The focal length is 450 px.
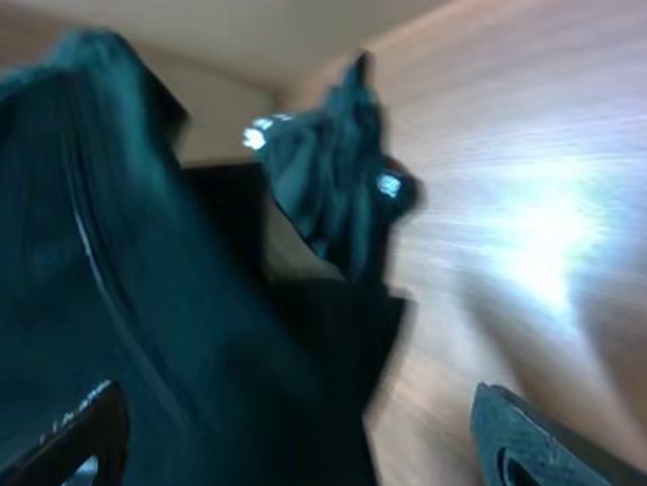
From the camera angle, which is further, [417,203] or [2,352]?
[417,203]

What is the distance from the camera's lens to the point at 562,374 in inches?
10.65

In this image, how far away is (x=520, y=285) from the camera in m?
0.309

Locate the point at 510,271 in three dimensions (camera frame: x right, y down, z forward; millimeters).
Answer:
(133, 20, 319)

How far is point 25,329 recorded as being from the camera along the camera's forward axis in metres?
0.168

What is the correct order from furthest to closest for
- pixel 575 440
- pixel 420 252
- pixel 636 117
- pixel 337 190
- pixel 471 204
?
pixel 337 190 > pixel 420 252 > pixel 471 204 > pixel 636 117 > pixel 575 440

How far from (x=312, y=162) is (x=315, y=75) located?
0.297 meters

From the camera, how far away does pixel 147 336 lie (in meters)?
0.167

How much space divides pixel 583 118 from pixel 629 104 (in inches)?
1.11

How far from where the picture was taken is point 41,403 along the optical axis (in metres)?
0.164

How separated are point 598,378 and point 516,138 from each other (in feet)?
0.577

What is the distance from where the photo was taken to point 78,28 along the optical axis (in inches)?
30.02

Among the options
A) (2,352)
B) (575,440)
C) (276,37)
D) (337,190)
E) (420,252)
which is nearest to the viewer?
(575,440)

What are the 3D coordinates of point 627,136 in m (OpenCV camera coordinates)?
(0.178, -0.063, 0.263)

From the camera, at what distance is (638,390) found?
23.4 centimetres

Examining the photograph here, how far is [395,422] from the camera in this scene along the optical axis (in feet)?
1.301

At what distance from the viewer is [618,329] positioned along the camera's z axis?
24.7 cm

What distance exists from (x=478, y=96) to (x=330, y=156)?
0.578 ft

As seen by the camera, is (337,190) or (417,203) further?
(337,190)

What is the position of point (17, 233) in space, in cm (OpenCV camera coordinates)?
(-12.4, -0.4, 17.4)

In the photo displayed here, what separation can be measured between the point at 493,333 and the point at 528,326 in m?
0.030

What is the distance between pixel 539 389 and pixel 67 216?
28.1 centimetres

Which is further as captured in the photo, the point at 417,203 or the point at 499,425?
the point at 417,203
